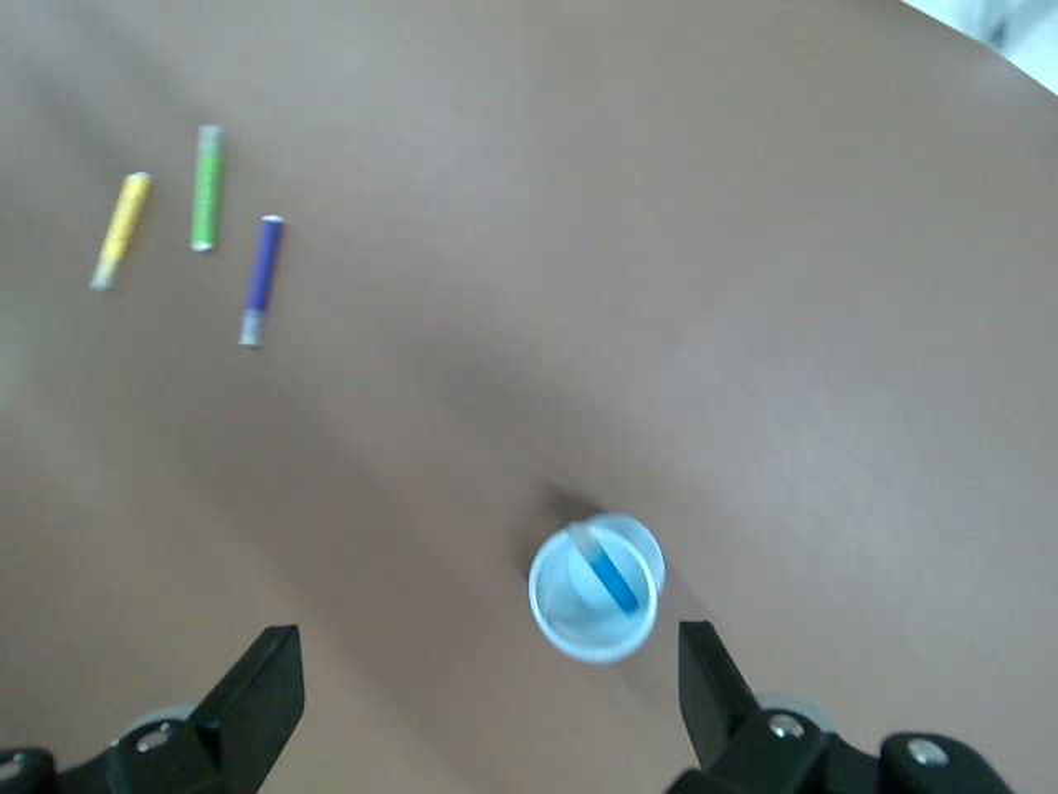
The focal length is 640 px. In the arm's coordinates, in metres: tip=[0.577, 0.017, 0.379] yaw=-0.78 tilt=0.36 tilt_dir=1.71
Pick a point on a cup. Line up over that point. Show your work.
Cup: at (582, 621)
Where the gripper would land: (647, 512)
Gap right in the image ≈ -0.046 m
Gap up in the image ≈ -0.078 m
Image right, in the arm's axes = (cos(yaw), sin(yaw)) = (cos(-0.78), sin(-0.78)) = (0.711, -0.703)
Image up, in the arm's axes = (-sin(yaw), cos(yaw)) = (0.703, 0.711)
Move = gap right × image right + gap up × image up = -0.046 × (0.711, -0.703) + (-0.078) × (0.703, 0.711) = (-0.088, -0.023) m
Target = tip + move = (0.577, 0.017) + (-0.088, -0.023) = (0.489, -0.006) m
Distance to move = √((-0.088)² + (-0.023)²) = 0.091 m
Already lined up (within 0.02 m)? 0.091 ≥ 0.02, so no
